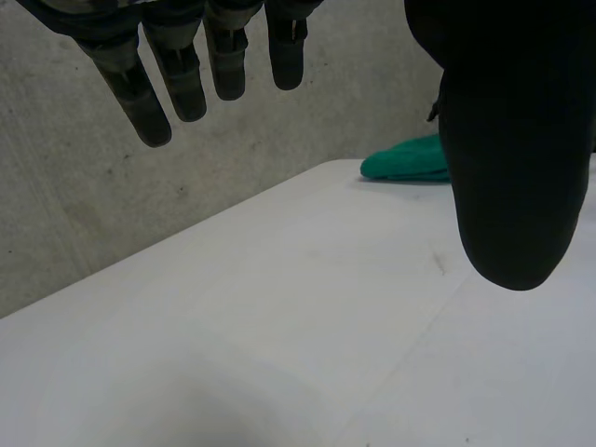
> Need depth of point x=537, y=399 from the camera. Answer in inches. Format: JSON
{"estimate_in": 9}
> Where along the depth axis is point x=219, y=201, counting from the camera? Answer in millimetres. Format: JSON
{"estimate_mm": 786}
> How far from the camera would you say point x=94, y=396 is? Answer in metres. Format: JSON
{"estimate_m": 0.33}
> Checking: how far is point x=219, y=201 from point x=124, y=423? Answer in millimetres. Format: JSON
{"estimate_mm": 542}
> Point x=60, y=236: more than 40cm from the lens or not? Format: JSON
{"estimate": true}
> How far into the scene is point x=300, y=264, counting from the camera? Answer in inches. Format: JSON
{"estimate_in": 19}
